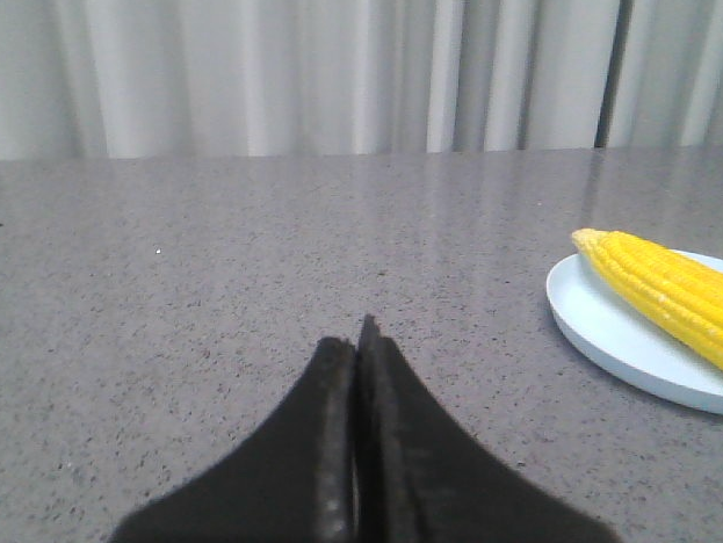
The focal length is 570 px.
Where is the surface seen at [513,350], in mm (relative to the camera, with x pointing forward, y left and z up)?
(362, -96, -50)

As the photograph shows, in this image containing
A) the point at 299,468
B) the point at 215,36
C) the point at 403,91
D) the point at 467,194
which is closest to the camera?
the point at 299,468

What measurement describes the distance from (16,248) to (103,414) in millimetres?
250

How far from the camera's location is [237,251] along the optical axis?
481mm

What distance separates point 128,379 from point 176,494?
0.958 feet

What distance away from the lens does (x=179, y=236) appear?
1.667 feet

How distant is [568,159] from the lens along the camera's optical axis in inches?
28.80

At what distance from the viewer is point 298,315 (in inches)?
15.54

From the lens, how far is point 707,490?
268 millimetres

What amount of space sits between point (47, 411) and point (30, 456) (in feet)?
0.108

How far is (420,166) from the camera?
705 millimetres

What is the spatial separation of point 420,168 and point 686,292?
0.392 meters

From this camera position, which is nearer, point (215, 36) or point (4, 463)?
point (4, 463)

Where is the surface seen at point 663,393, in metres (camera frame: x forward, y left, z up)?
(0.317, -0.165, -0.067)

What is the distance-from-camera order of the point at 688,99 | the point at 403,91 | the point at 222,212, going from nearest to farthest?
the point at 222,212 < the point at 403,91 < the point at 688,99

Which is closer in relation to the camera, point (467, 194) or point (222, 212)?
point (222, 212)

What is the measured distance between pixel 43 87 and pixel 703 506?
0.755 meters

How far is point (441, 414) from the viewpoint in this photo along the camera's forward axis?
3.48 inches

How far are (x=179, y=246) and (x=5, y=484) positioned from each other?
25.3 centimetres

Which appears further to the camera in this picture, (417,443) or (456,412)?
(456,412)

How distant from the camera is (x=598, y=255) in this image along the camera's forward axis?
0.408 m

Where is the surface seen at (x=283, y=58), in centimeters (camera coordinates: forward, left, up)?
(69.6, 9.6, 26.3)

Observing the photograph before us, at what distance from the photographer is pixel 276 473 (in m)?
0.070
